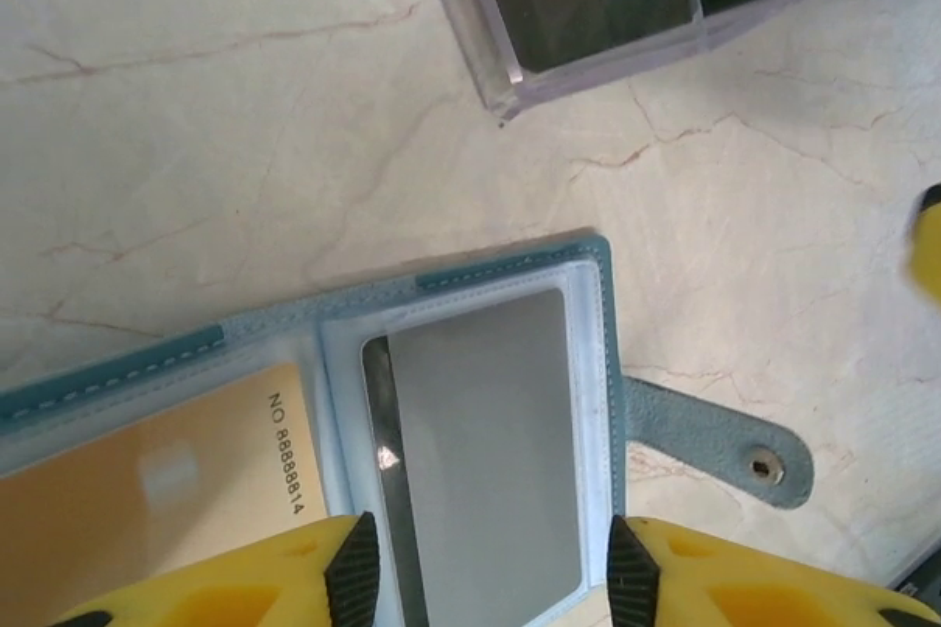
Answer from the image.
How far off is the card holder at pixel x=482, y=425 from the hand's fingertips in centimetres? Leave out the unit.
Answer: 4.7
